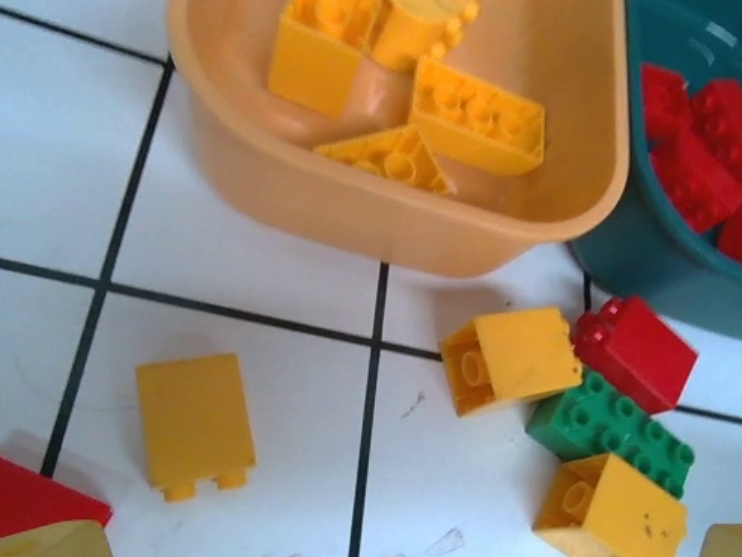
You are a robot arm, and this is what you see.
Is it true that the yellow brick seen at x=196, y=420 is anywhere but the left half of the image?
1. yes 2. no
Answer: 2
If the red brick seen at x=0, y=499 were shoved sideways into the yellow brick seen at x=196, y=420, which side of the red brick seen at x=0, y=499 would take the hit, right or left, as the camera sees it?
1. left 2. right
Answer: 2
